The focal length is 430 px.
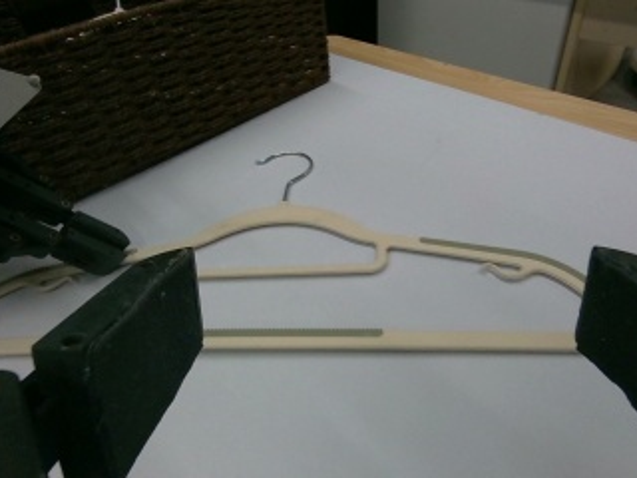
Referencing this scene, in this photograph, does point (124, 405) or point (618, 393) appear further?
point (618, 393)

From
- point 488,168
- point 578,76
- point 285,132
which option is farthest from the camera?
point 578,76

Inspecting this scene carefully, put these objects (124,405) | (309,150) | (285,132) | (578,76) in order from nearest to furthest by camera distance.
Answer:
(124,405), (309,150), (285,132), (578,76)

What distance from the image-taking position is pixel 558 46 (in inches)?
49.99

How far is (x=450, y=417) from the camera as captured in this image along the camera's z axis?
20.2cm

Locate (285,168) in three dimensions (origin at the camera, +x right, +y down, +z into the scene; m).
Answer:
(-0.028, -0.062, 0.380)

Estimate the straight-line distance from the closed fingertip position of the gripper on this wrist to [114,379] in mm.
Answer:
67

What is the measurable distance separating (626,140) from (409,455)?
1.064 feet

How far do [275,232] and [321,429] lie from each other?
151 mm

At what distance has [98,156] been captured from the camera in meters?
0.37

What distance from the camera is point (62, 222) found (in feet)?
0.98

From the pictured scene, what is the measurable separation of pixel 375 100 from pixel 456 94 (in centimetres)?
8.6

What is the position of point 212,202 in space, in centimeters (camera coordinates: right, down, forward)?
(-8.5, -3.0, 35.6)

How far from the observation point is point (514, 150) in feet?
1.17

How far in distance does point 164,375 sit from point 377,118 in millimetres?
385

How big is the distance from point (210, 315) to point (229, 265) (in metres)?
0.04

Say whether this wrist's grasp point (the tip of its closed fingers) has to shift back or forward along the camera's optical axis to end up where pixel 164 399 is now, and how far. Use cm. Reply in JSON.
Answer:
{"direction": "back", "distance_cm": 3.2}

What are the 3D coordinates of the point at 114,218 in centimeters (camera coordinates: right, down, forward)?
(-16.2, -1.7, 35.7)

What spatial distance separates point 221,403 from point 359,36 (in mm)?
1427

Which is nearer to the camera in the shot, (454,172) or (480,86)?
(454,172)

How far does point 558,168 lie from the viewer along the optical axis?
33.1cm

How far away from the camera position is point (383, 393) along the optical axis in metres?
0.22

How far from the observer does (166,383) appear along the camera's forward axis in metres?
0.08

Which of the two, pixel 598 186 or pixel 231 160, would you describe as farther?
pixel 231 160

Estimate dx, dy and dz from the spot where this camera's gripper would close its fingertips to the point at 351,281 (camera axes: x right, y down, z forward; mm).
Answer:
(4, 21, 162)

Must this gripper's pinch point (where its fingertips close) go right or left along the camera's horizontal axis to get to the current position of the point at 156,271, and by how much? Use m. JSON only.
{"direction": "left", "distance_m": 0.047}

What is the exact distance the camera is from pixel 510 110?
40.5 centimetres
